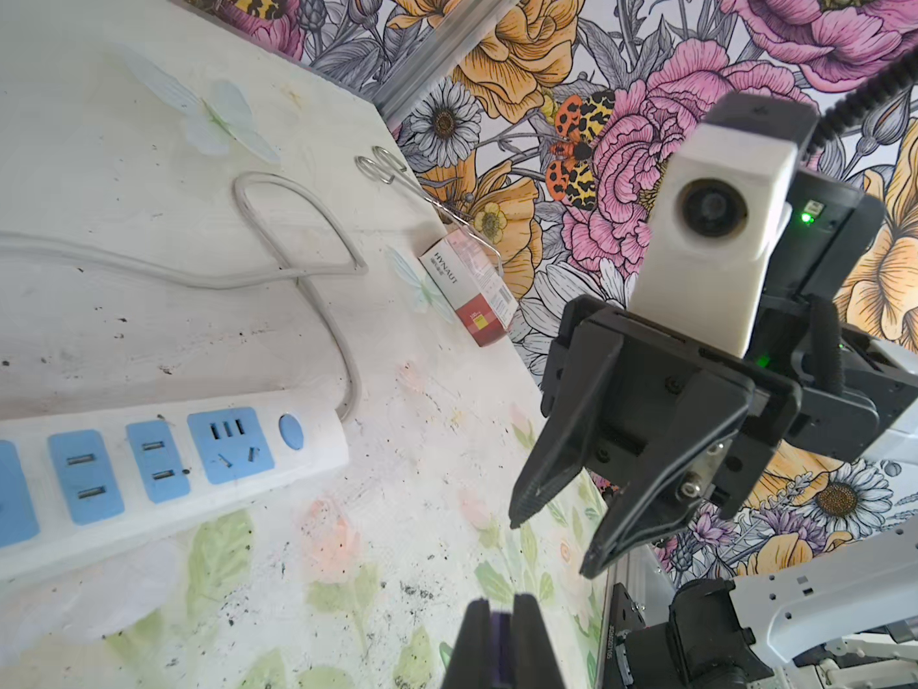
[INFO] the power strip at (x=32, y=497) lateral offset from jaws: 16.3 centimetres left
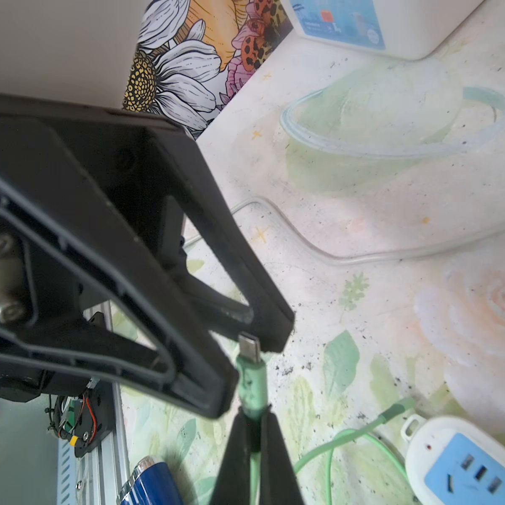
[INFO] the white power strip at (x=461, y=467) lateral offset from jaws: 11.2 centimetres right
